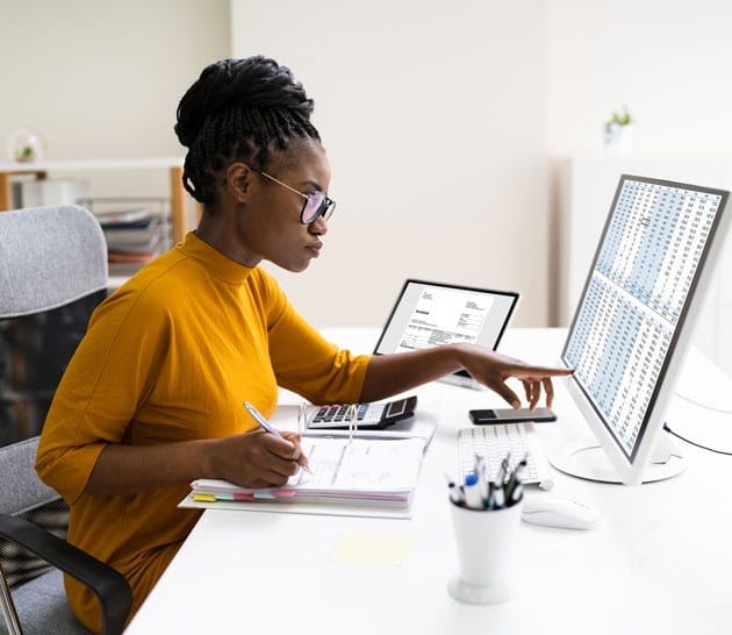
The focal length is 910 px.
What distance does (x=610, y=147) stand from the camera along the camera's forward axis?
3492 millimetres

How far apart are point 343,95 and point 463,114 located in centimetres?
47

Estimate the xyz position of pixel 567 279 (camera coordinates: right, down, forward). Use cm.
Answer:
(79, -15, 356)

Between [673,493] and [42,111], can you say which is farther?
[42,111]

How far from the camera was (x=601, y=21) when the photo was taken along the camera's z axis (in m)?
3.62

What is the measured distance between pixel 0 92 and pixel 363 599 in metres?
3.30

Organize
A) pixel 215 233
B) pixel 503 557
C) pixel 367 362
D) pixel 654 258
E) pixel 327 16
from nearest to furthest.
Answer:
pixel 503 557 → pixel 654 258 → pixel 215 233 → pixel 367 362 → pixel 327 16

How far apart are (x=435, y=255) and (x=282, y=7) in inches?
43.9

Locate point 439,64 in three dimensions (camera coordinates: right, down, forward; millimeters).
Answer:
(282, -966, 3475)

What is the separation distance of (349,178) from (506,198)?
2.04 feet

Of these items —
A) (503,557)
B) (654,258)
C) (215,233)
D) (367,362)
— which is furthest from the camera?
(367,362)

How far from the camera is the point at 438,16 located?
136 inches

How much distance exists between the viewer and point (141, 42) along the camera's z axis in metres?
3.59

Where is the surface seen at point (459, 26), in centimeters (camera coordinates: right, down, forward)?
(35, -110, 345)

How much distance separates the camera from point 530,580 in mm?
1007

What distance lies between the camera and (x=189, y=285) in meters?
1.38

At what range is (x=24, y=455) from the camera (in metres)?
1.52

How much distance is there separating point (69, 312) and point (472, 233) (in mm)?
2223

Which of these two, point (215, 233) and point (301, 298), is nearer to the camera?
point (215, 233)

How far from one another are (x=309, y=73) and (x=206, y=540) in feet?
8.73

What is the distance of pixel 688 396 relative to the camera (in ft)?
5.72

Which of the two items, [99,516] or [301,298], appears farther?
[301,298]

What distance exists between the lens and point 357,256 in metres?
3.62
